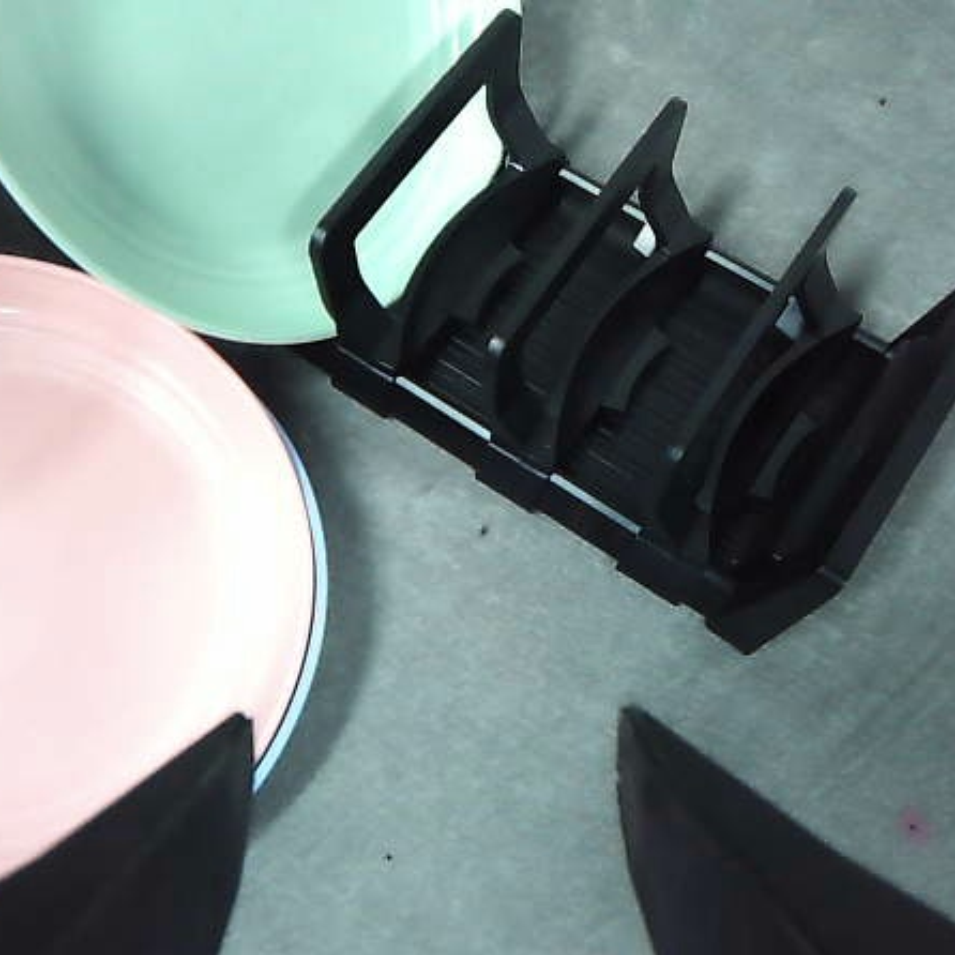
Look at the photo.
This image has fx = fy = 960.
To reach the horizontal middle of the picture, the green plate at (178, 138) must slide right.
The translation of the pink plate at (20, 555) that puts it where the black rack at (701, 412) is, in camera coordinates, is 8.1 in right, 1.6 in up and 2.4 in back.
Toward the pink plate at (20, 555), the green plate at (178, 138) must move in the image in this vertical direction: down.
